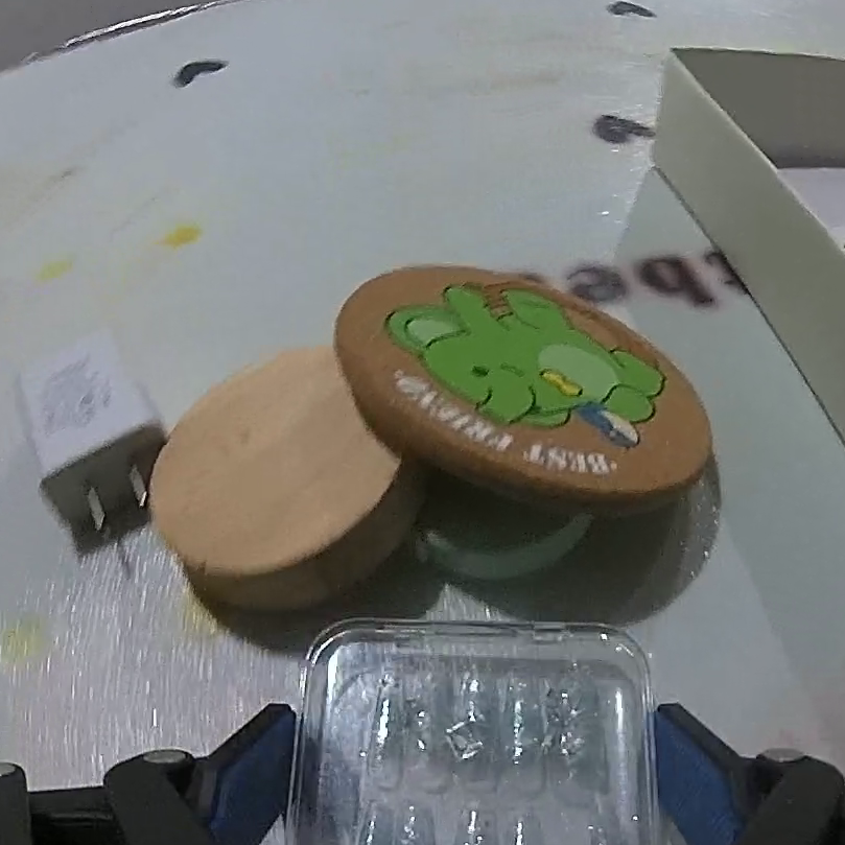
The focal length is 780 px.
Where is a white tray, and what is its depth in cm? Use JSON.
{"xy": [841, 321], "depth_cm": 19.0}
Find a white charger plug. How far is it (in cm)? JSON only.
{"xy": [86, 420], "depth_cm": 17.9}
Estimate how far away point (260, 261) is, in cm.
24.5
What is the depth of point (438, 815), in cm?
13.9
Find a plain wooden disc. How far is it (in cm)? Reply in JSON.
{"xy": [283, 488], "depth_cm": 16.5}
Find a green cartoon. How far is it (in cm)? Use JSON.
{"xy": [524, 394], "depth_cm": 17.4}
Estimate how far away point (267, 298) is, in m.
0.23
